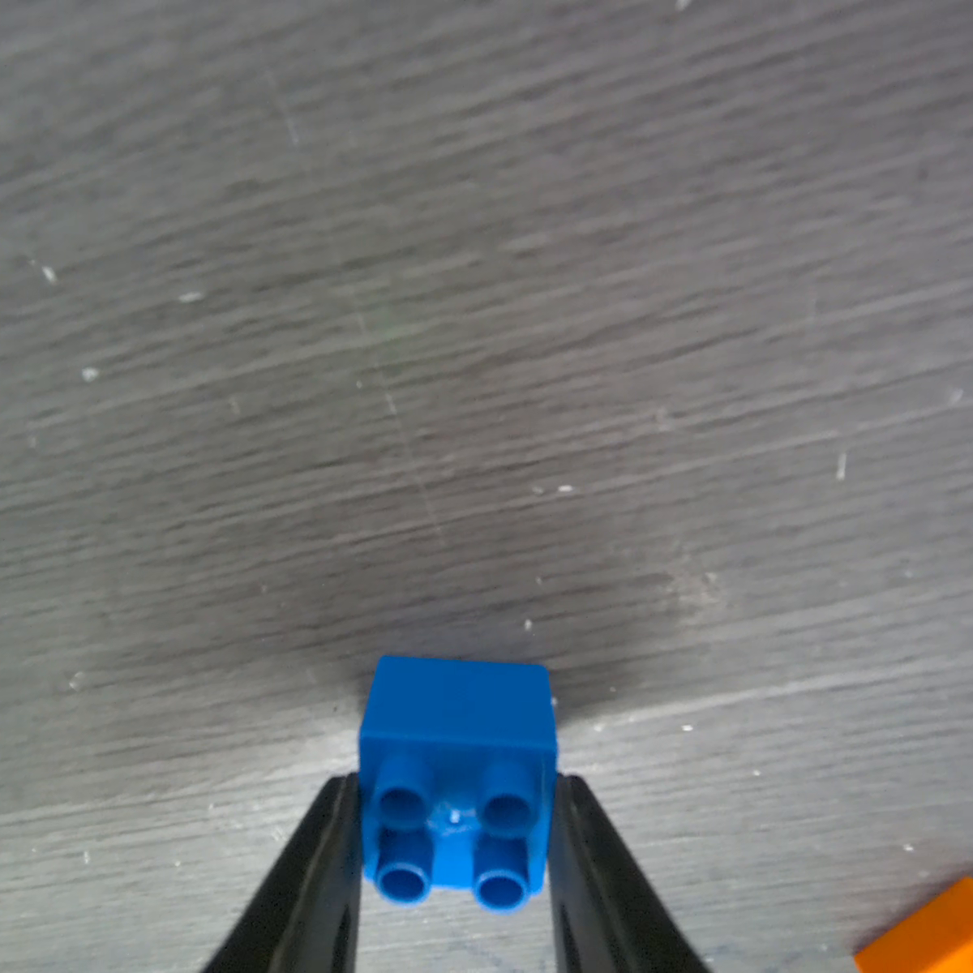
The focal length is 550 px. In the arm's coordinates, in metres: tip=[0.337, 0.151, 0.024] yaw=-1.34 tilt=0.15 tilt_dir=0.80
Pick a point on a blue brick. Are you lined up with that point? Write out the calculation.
Blue brick: pixel (458, 735)
Where the gripper would land: (476, 800)
Error right in the picture ≈ -0.002 m
Error up in the picture ≈ 0.016 m
Picture right, in the arm's axes = (cos(yaw), sin(yaw)) = (cos(-1.34), sin(-1.34)) = (0.229, -0.973)
Picture up, in the arm's axes = (-sin(yaw), cos(yaw)) = (0.973, 0.229)
Move = error right × picture right + error up × picture up = -0.002 × (0.229, -0.973) + 0.016 × (0.973, 0.229) = (0.015, 0.006) m
New position = tip + move = (0.337, 0.151) + (0.015, 0.006) = (0.352, 0.157) m
Distance to move = √(0.015² + 0.006²) = 0.016 m
Lined up (within 0.02 m)? 0.016 < 0.02, so yes
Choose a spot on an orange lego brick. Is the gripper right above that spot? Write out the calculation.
Orange lego brick: pixel (966, 934)
Where the gripper would land: (476, 800)
Error right in the picture ≈ 0.097 m
Error up in the picture ≈ -0.033 m
Picture right, in the arm's axes = (cos(yaw), sin(yaw)) = (cos(-1.34), sin(-1.34)) = (0.229, -0.973)
Picture up, in the arm's axes = (-sin(yaw), cos(yaw)) = (0.973, 0.229)
Move = error right × picture right + error up × picture up = 0.097 × (0.229, -0.973) + (-0.033) × (0.973, 0.229) = (-0.010, -0.102) m
New position = tip + move = (0.337, 0.151) + (-0.010, -0.102) = (0.327, 0.049) m
Distance to move = √((-0.010)² + (-0.102)²) = 0.102 m
Lined up (within 0.02 m)? 0.102 ≥ 0.02, so no
